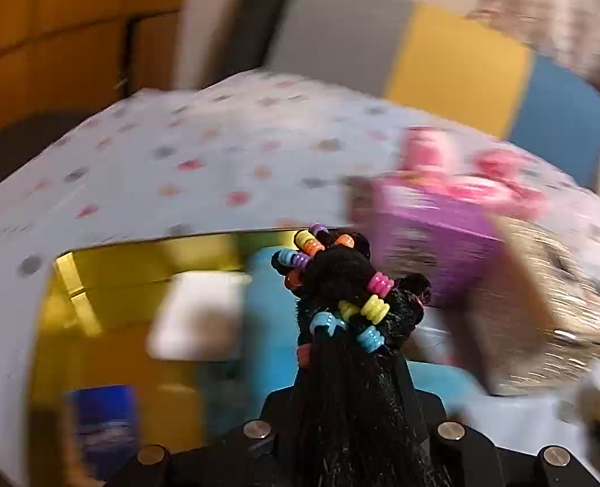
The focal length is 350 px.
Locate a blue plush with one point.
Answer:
[268, 329]

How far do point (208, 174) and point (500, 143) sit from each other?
84.9 centimetres

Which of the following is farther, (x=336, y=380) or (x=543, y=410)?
(x=543, y=410)

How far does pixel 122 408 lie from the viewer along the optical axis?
0.612 ft

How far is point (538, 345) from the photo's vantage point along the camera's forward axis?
8.68 inches

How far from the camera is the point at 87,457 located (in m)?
0.16

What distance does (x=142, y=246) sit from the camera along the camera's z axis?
28.6 cm

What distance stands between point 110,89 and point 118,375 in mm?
1098

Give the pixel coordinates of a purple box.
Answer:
(435,237)

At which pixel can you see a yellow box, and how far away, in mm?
(126, 345), 263 mm

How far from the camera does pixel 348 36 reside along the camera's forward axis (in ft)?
2.93

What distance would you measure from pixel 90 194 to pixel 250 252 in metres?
0.27

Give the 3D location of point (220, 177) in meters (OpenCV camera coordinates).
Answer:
(-0.113, -0.092, 0.481)

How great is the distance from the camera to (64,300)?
0.27 metres

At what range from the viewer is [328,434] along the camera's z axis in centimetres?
7.4

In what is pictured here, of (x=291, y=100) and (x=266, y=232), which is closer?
(x=266, y=232)

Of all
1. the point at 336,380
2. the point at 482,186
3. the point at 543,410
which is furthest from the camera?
the point at 482,186

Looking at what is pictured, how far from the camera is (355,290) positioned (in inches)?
4.88

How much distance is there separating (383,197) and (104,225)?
1.050 feet

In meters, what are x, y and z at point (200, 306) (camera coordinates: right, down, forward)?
(-0.081, 0.050, 0.273)
